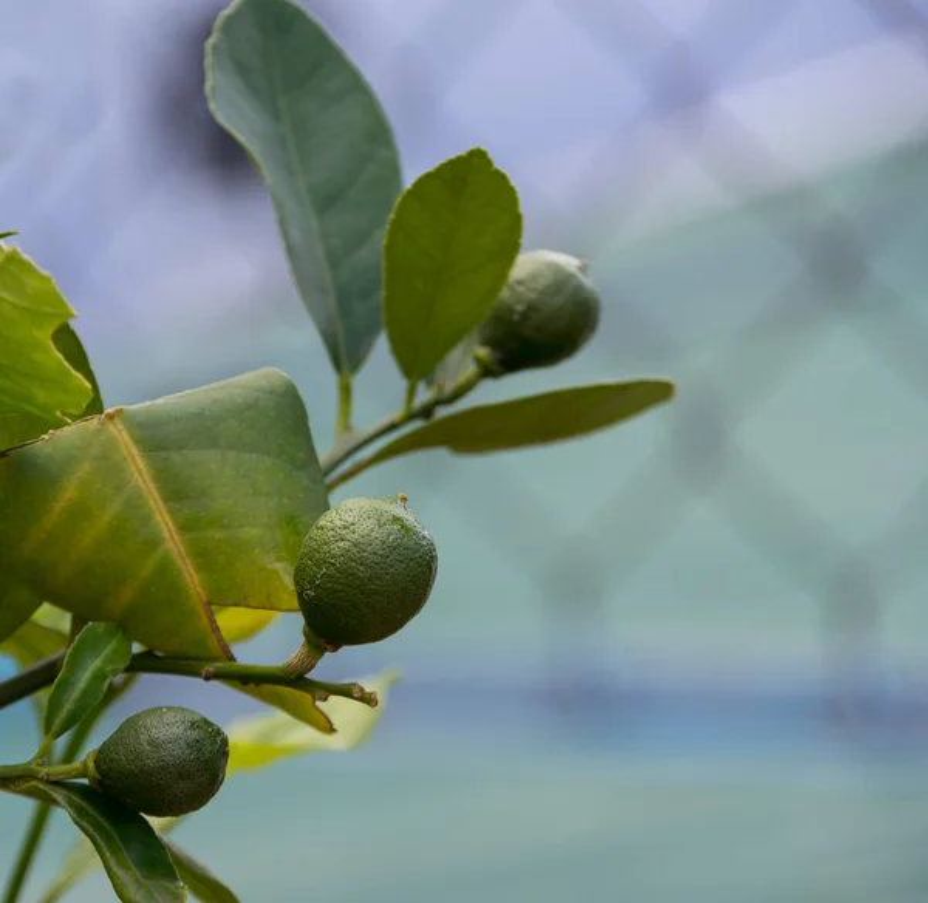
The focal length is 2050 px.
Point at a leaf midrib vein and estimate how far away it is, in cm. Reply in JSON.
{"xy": [163, 520], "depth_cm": 35.4}
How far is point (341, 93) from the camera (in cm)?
46.2
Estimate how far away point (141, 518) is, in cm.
35.4
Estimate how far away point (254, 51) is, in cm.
45.0
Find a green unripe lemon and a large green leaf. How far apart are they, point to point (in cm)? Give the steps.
Green unripe lemon: pixel (364, 571), depth: about 32.8 cm
Large green leaf: pixel (532, 419), depth: about 43.3 cm
Difference across the image: about 4.0 cm
Depth difference = 43.3 - 32.8 = 10.5 cm
Distance = sqrt(difference across the image^2 + depth difference^2) = sqrt(4.0^2 + 10.5^2) = 11.2 cm
